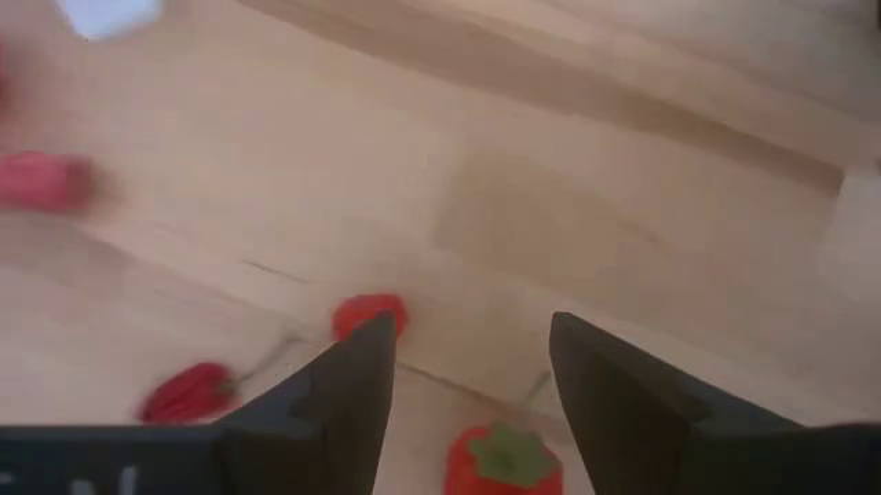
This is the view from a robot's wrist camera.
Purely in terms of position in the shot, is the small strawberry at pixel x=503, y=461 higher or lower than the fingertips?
lower

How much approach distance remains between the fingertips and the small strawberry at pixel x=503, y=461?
about 0.031 m

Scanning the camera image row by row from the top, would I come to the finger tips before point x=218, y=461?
yes

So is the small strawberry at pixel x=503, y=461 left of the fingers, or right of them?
right

